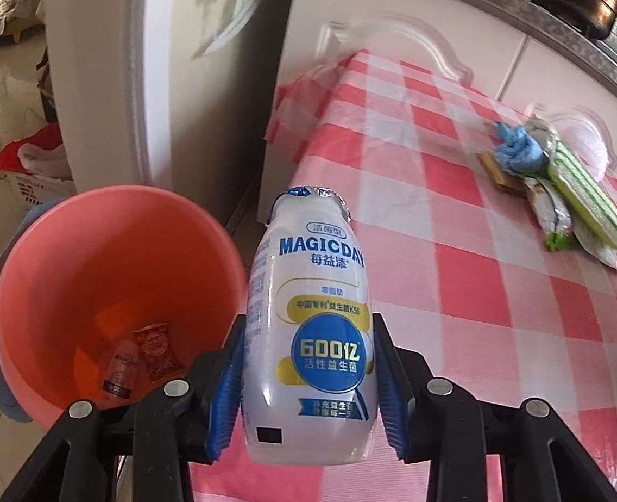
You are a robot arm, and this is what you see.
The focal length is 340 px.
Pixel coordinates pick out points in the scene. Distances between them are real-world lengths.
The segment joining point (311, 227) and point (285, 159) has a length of 0.576 meters.
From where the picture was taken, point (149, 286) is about 0.370 meters away.
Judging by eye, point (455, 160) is 0.296 meters from the camera.
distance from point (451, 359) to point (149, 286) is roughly 0.340 meters
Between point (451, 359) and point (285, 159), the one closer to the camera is point (451, 359).
